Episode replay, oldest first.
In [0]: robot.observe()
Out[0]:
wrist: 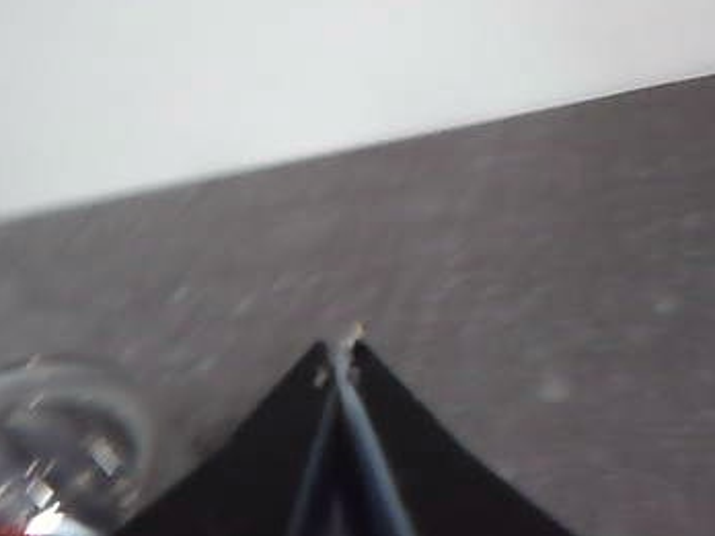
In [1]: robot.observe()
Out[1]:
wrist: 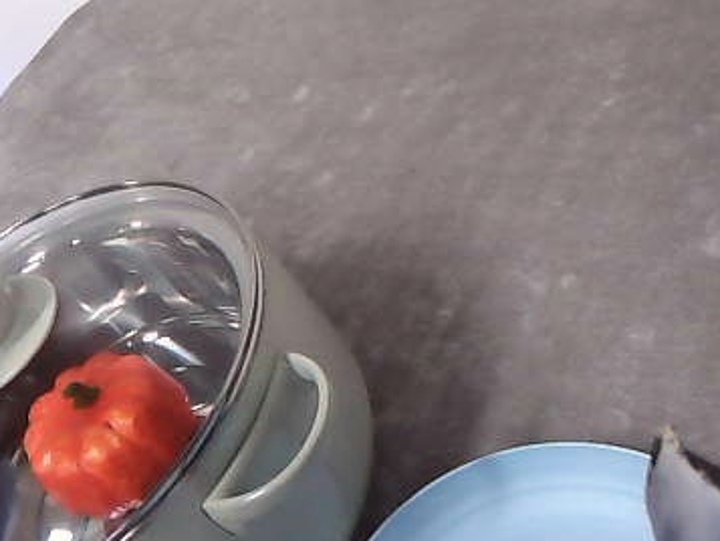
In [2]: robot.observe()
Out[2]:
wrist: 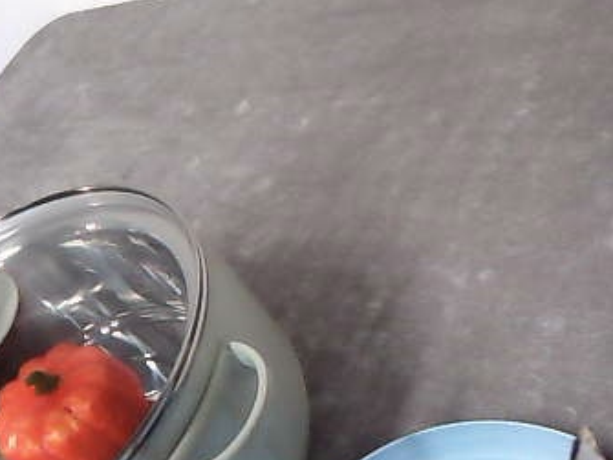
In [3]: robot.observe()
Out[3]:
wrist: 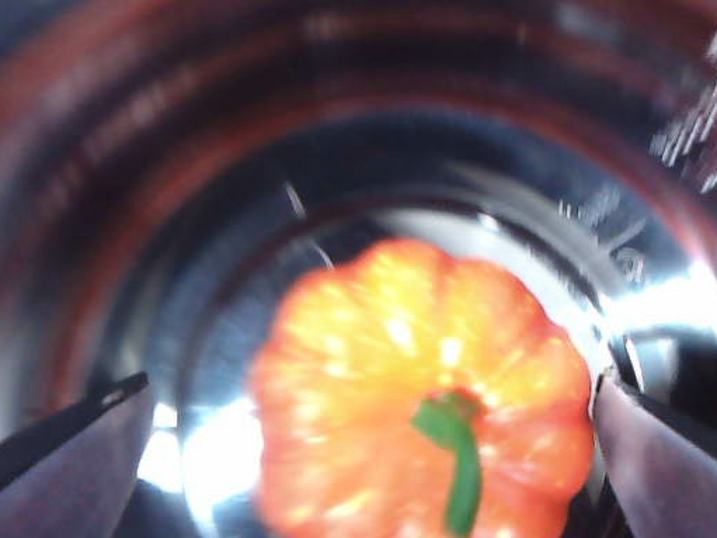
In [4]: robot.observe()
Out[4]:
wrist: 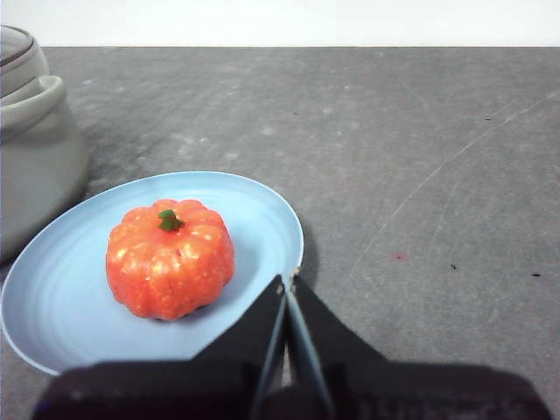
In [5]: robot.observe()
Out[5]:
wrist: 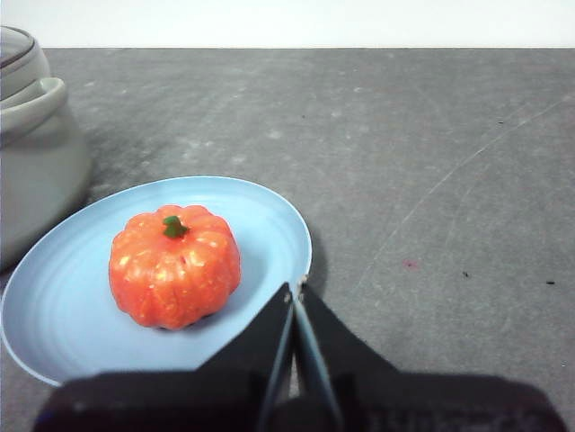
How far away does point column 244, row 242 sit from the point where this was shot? roughly 31.5 centimetres
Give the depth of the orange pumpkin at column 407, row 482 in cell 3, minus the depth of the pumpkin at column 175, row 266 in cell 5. -11.5 centimetres
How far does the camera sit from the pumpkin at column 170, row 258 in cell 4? roughly 22.6 centimetres
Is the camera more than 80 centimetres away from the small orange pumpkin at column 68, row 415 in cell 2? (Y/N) N
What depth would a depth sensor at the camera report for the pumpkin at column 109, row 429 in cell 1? roughly 41.4 centimetres
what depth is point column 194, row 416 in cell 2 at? roughly 34.4 centimetres
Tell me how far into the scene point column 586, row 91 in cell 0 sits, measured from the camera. roughly 79.5 centimetres
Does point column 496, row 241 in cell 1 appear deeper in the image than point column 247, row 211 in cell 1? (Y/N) N
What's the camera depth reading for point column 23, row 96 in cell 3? roughly 12.5 centimetres
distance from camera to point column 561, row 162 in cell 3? roughly 17.1 centimetres
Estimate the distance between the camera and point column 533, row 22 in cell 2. roughly 62.6 centimetres
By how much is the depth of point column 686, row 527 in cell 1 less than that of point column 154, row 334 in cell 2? 37.7 centimetres
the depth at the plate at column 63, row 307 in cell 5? roughly 27.3 centimetres
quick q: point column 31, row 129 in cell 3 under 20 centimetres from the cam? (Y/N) Y
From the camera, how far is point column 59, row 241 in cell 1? roughly 47.1 centimetres
